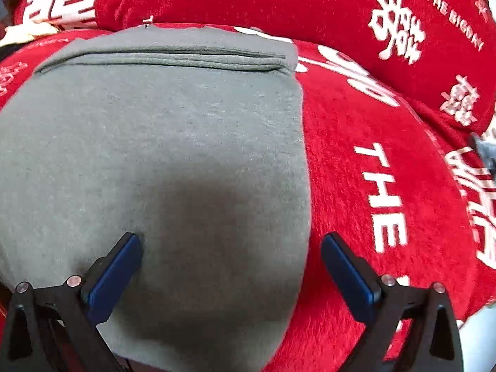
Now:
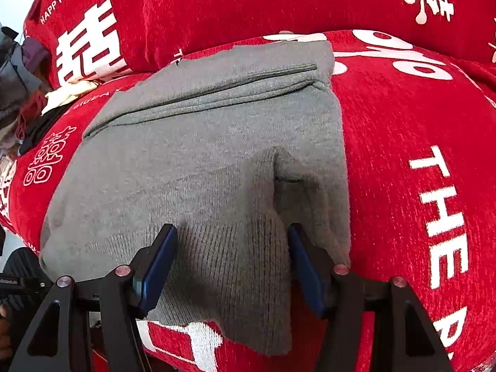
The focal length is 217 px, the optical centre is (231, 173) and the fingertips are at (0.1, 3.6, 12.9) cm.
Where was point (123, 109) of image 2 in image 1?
[87, 49]
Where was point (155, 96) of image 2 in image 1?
[124, 43]
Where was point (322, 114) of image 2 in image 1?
[286, 91]
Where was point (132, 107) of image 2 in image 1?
[98, 48]
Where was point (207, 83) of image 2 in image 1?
[180, 44]
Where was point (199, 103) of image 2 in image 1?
[169, 58]
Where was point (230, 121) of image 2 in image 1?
[197, 79]
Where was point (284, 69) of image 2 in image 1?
[255, 52]
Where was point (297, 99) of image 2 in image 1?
[264, 77]
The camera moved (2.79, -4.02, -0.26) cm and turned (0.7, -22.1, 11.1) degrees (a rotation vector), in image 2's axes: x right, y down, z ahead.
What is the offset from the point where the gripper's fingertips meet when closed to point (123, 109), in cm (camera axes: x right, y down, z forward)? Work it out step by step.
Match in image 1: (87, 49)
Lens distortion: too large to triangulate
Depth by eye ≈ 27.5 cm
Right of the camera ≈ -15.5 cm
Down from the camera ≈ -9.2 cm
Offset = (right, down, depth) - fingertips = (-15.5, -9.2, 27.5) - (0.1, 3.6, 12.9) = (-15.6, -12.8, 14.6) cm
Between the fingers? no
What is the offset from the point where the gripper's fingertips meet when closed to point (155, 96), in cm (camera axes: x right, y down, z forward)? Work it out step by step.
Match in image 1: (124, 43)
Lens distortion: too large to triangulate
Depth by eye ≈ 25.8 cm
Right of the camera ≈ -9.9 cm
Down from the camera ≈ -10.1 cm
Offset = (right, down, depth) - fingertips = (-9.9, -10.1, 25.8) - (0.1, 3.6, 12.9) = (-10.0, -13.7, 12.9) cm
Between the fingers? no
